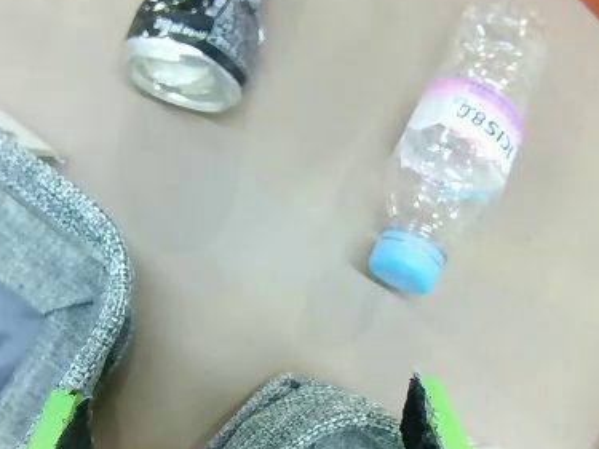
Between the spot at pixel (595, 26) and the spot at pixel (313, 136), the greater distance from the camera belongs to the spot at pixel (595, 26).
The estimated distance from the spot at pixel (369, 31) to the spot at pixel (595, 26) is 184 mm.
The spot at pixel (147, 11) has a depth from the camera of 224 mm.
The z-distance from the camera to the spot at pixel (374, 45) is 303 mm.
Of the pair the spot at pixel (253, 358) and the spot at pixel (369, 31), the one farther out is the spot at pixel (369, 31).
